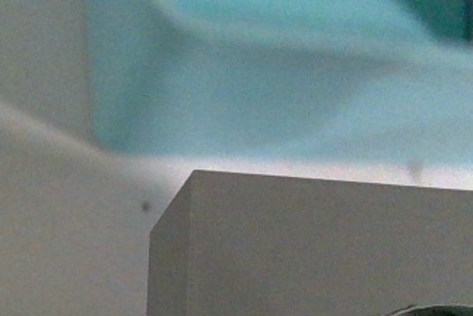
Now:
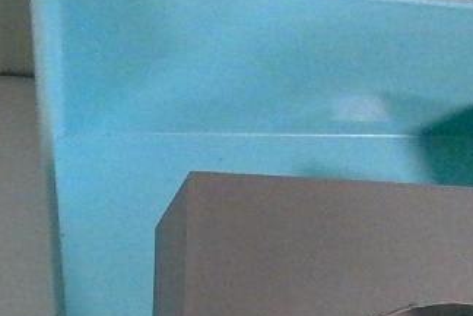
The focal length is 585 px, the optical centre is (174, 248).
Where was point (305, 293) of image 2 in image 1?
moved
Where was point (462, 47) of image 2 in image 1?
out of view
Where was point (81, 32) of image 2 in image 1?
out of view
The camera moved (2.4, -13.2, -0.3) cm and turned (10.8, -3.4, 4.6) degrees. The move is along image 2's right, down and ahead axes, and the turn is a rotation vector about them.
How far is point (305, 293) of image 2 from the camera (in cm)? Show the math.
In image 1: it moved, so can't triangulate
Depth ≈ 8.9 cm
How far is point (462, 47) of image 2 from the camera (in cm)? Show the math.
In image 1: out of view, so can't triangulate
Depth ≈ 29.4 cm
